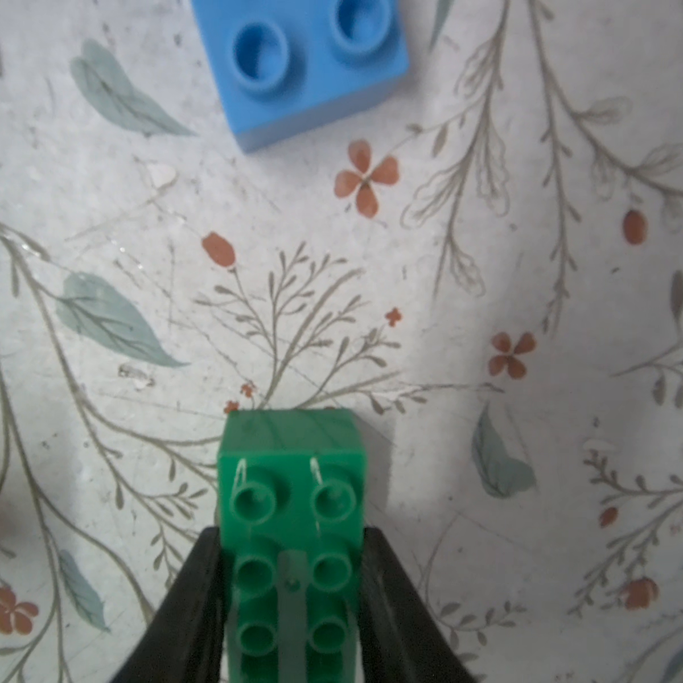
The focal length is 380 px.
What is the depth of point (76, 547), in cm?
10.6
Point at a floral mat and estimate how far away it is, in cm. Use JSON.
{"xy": [103, 236], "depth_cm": 8.7}
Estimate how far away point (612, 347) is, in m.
0.097
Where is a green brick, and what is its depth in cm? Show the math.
Pixel: (289, 473)
Edges: (221, 546), (362, 546)
Span in the image = 362 - 221 = 141 px
Physical span ≈ 3.0 cm
Depth = focal length · physical span / span in the image = 380 · 3.0 / 141 = 8.1 cm
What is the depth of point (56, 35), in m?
0.077
